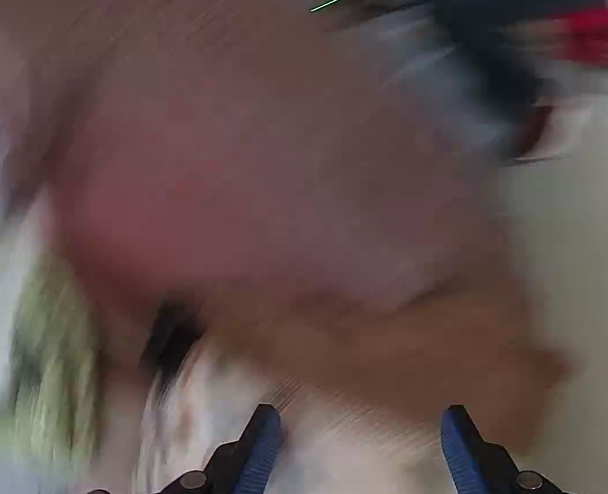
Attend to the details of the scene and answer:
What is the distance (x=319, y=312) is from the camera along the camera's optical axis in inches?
14.59

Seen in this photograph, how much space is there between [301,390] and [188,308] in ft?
1.152

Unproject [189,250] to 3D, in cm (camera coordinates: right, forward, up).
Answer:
(-17.9, 53.4, 0.0)

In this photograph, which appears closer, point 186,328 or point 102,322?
point 186,328

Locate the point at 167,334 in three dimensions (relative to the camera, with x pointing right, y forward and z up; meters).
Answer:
(-0.255, 0.605, -0.150)

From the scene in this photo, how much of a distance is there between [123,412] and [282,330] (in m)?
0.561

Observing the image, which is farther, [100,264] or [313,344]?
[100,264]

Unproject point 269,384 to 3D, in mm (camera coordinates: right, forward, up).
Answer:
(-41, 374, -151)

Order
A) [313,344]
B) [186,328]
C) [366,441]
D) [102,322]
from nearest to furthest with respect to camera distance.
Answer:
[366,441] → [313,344] → [186,328] → [102,322]

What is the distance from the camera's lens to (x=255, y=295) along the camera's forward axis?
1.560 ft

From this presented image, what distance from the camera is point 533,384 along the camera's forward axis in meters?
0.251

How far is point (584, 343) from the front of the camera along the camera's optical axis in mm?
369

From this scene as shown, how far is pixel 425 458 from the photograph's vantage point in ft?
0.710

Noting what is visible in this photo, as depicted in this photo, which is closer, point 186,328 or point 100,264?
point 186,328

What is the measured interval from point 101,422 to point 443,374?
76.8cm

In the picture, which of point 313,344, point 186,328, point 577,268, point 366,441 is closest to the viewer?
point 366,441

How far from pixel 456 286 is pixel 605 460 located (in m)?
0.327

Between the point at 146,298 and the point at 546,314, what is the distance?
817 millimetres

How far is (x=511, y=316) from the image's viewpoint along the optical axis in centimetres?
26.0

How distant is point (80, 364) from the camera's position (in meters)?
0.629

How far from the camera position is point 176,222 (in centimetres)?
49.8

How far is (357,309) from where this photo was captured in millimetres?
337

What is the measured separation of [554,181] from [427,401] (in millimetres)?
551
